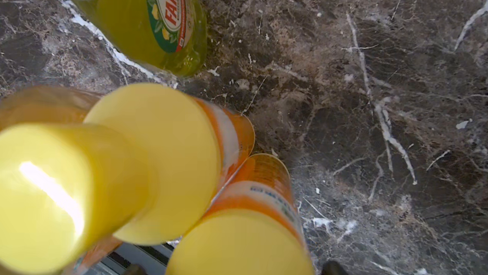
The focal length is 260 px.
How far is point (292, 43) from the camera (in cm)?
27.5
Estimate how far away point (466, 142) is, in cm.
25.0
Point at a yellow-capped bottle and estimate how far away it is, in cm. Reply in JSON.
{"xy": [124, 174], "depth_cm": 5.9}
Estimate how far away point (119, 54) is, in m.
0.305
